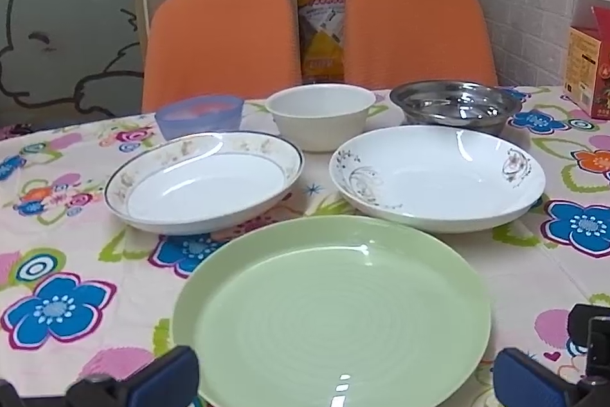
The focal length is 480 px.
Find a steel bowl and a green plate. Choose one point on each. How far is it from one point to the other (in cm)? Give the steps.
Steel bowl: at (465, 105), depth ≈ 52.9 cm
Green plate: at (340, 326), depth ≈ 27.6 cm
Offset across the image ≈ 24.4 cm
Depth offset = 52.9 − 27.6 = 25.3 cm
Straight-line distance = √(offset across the image² + depth offset²) = √(24.4² + 25.3²) = 35.1 cm
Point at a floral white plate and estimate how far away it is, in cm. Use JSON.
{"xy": [197, 183], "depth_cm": 43.0}
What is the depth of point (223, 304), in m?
0.290
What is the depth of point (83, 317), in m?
0.279
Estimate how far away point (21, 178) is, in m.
0.464
